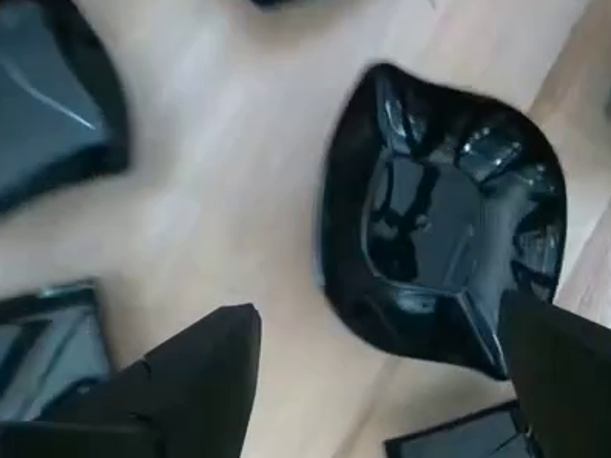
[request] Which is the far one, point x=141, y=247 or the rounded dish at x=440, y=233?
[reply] Point x=141, y=247.
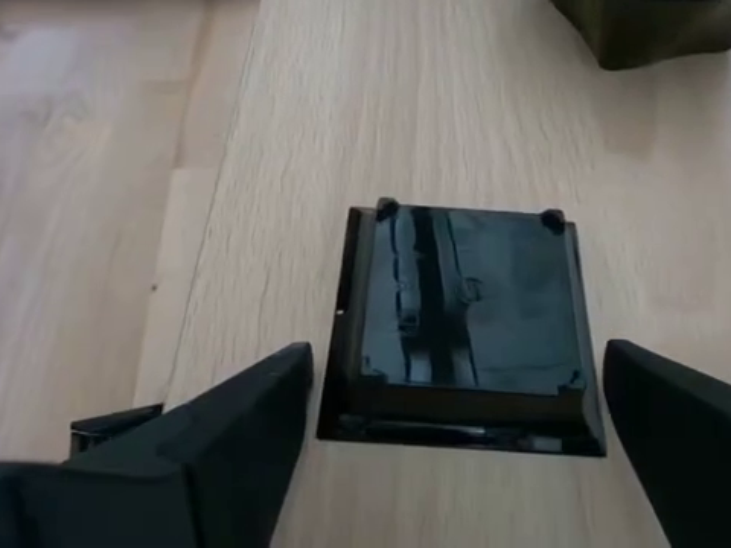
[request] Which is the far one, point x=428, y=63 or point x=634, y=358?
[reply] Point x=428, y=63.
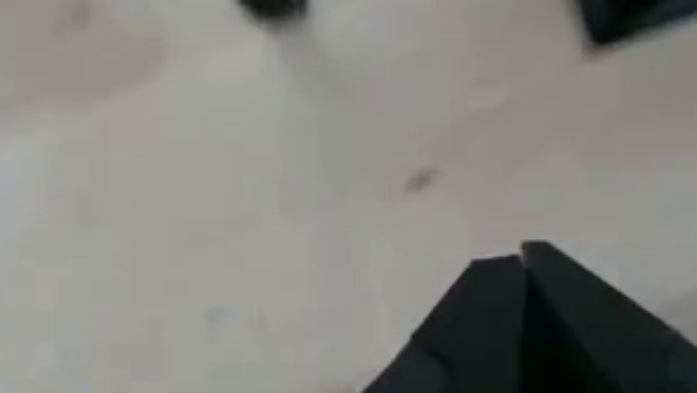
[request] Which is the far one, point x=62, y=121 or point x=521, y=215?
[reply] Point x=62, y=121.
